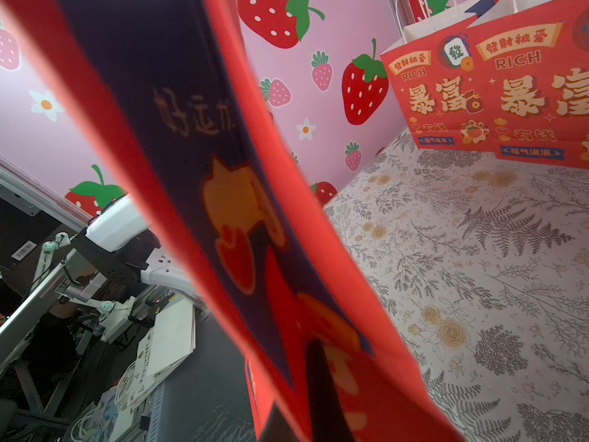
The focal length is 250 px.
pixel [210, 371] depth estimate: 26.6 inches
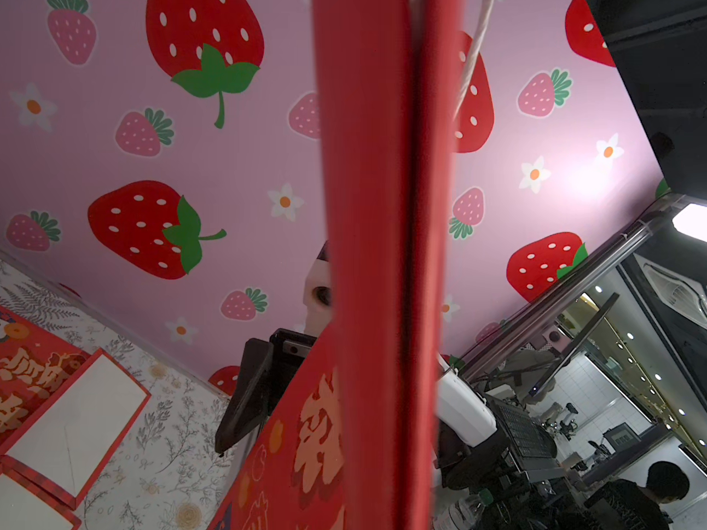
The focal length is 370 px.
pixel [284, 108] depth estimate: 24.9 inches
